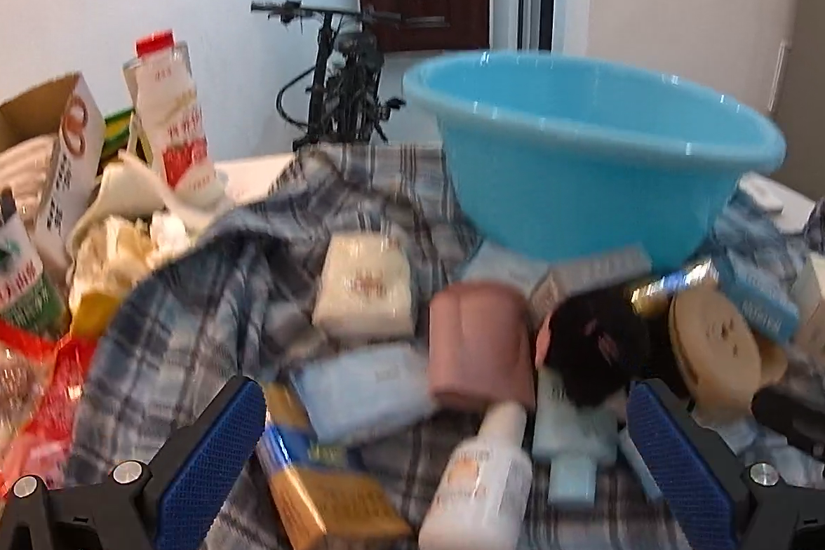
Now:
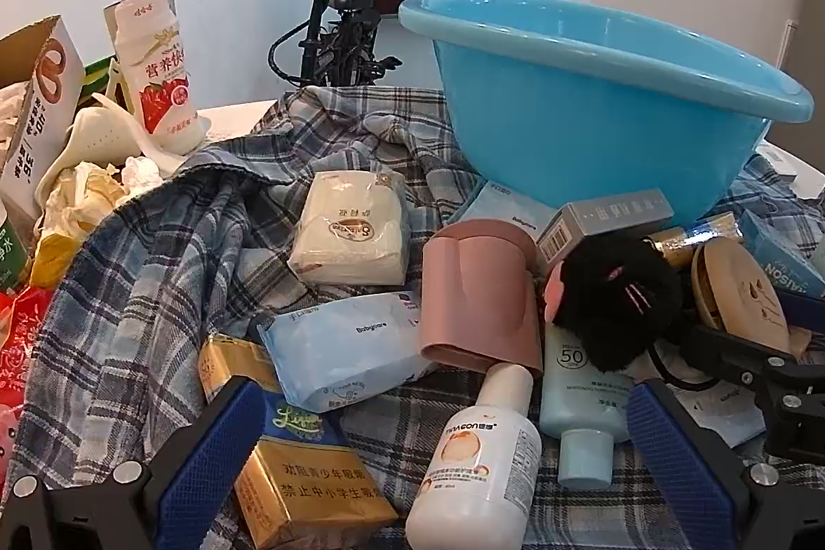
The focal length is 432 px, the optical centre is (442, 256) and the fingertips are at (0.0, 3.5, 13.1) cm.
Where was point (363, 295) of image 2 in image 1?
[379, 345]
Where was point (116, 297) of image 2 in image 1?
[156, 347]
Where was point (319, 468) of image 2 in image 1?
[347, 492]
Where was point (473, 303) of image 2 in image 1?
[474, 351]
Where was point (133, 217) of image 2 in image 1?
[168, 276]
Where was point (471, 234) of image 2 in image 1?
[471, 292]
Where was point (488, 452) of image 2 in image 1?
[486, 477]
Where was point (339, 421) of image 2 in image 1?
[362, 454]
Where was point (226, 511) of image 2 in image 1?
[266, 526]
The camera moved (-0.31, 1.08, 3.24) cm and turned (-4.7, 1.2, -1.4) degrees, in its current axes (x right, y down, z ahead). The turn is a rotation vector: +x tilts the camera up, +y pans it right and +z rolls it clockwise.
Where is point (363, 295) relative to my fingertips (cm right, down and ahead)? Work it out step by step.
Match in image 1: (379, 345)
Lens distortion: too large to triangulate
Estimated depth ≈ 20.9 cm
Right of the camera = (x - centre x) * depth / focal length = (363 - 442) * 20.9 / 432 = -3.8 cm
Down from the camera = (y - centre y) * depth / focal length = (295 - 256) * 20.9 / 432 = 1.9 cm
Offset = (right, down, depth) - fingertips = (-3.8, 1.9, 20.9) - (0.0, 3.5, 13.1) = (-3.8, -1.6, 7.8) cm
Between the fingers? no
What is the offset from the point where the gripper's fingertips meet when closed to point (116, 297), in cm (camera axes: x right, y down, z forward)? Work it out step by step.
Match in image 1: (156, 347)
Lens distortion: too large to triangulate
Estimated depth ≈ 18.6 cm
Right of the camera ≈ -17.8 cm
Down from the camera ≈ 2.2 cm
Offset = (right, down, depth) - fingertips = (-17.8, 2.2, 18.6) - (0.0, 3.5, 13.1) = (-17.8, -1.3, 5.5) cm
Between the fingers? no
